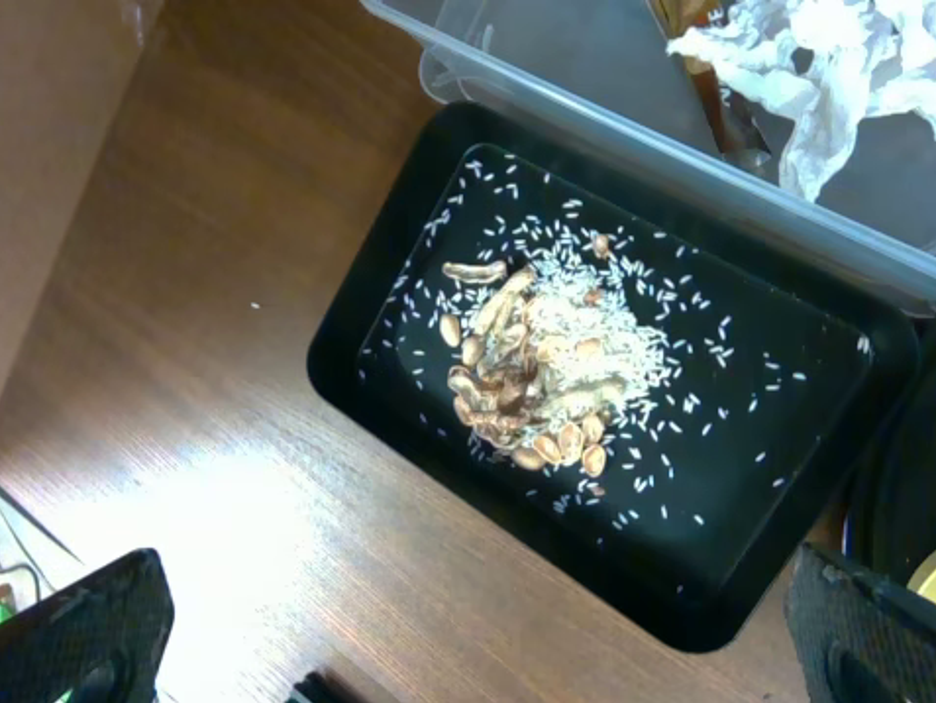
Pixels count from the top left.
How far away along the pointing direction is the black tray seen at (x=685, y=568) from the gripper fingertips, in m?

0.184 meters

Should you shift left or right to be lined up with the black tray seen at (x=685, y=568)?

Right

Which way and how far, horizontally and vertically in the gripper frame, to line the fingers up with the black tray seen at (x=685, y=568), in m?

0.107 meters right, 0.179 meters down

